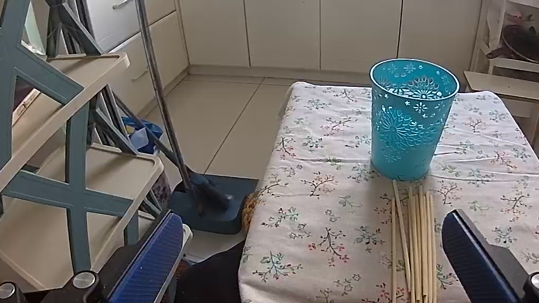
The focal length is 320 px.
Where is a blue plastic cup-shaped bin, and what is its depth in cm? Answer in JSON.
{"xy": [404, 109], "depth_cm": 41.1}
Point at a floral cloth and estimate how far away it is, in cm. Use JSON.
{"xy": [317, 255], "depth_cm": 37.9}
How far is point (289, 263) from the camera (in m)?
0.369
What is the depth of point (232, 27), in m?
1.539
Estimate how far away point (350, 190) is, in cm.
47.6
